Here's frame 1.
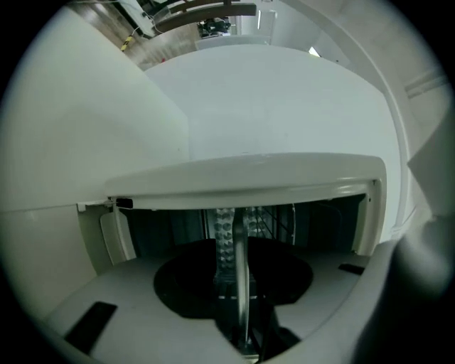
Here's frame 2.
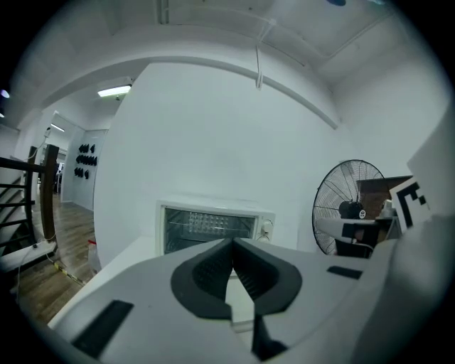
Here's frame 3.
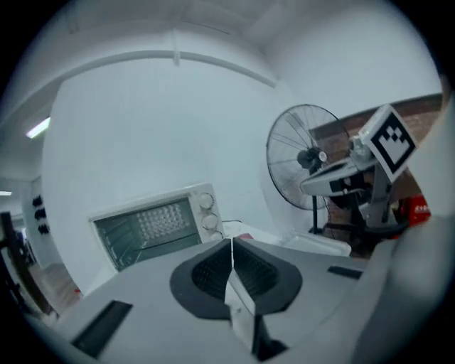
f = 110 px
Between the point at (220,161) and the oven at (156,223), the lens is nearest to the oven at (156,223).
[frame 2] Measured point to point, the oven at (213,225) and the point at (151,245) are 34.5cm apart.
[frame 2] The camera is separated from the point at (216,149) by 61.9cm.
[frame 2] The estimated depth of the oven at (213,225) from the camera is 57.1cm.
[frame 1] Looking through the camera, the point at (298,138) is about 28.1cm away.
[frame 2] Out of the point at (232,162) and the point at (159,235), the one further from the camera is the point at (232,162).
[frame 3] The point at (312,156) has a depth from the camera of 63.9cm.
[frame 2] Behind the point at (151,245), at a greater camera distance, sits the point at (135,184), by 8.0cm.
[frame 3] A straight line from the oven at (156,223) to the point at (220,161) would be 50.2cm long.
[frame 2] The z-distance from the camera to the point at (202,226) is 56.0cm.
